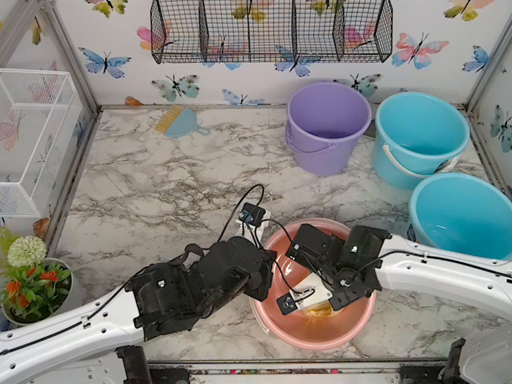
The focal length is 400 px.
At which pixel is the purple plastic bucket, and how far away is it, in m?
(323, 136), 0.928 m
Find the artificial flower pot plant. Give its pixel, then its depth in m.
(35, 281), 0.718 m
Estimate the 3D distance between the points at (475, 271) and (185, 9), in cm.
82.6
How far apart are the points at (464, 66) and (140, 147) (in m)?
0.971
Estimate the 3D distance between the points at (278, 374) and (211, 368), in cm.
13.4
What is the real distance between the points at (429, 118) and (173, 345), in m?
0.775
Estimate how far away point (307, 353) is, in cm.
80.1
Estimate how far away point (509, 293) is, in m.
0.445
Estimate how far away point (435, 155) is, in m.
0.897
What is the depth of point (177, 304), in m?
0.504
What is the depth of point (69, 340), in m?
0.453
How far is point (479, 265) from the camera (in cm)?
48.2
